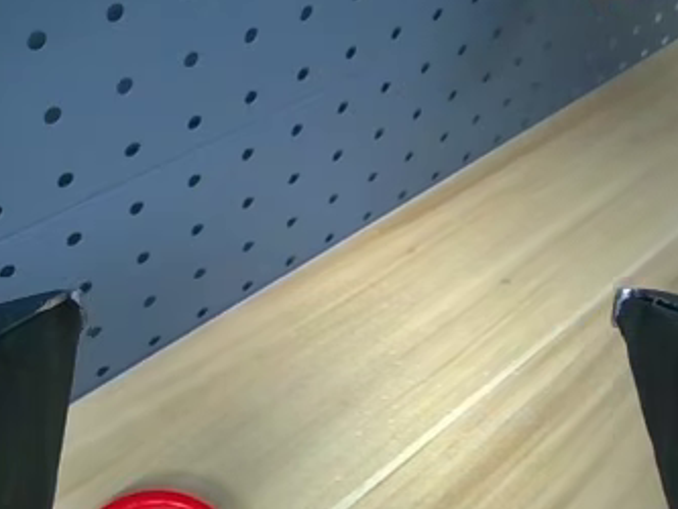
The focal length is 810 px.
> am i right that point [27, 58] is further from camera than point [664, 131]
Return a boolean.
False
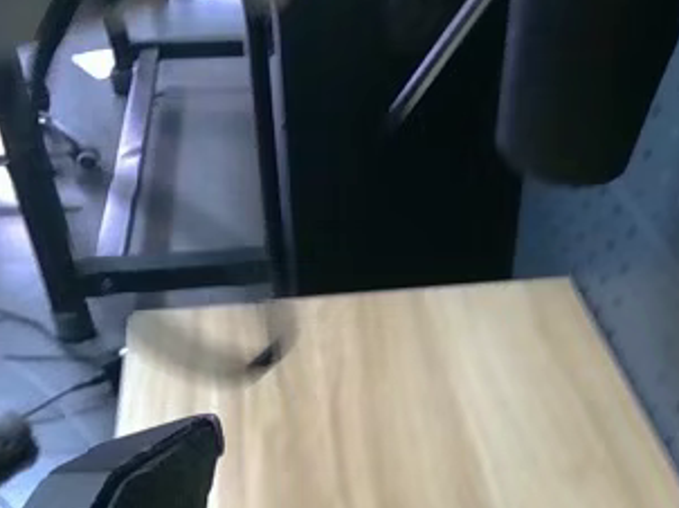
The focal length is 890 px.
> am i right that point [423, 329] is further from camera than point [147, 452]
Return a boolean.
True
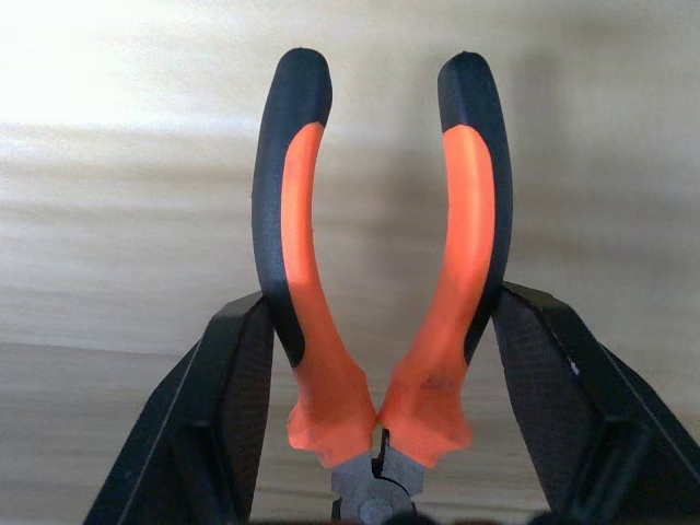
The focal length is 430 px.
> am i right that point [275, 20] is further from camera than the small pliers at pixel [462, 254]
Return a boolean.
True
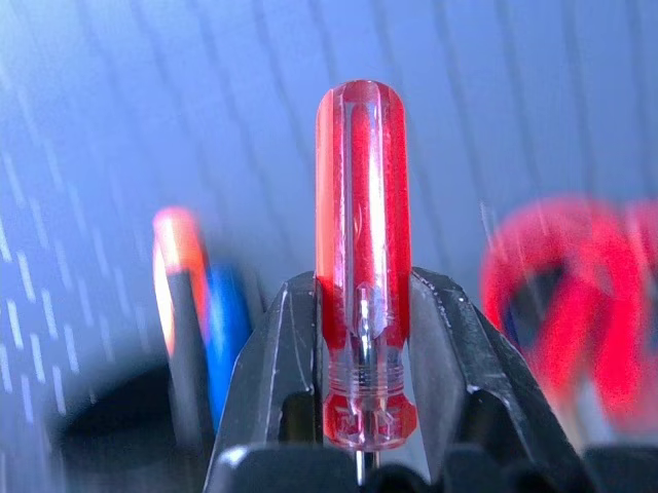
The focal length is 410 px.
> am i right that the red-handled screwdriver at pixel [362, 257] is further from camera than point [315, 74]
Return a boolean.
False
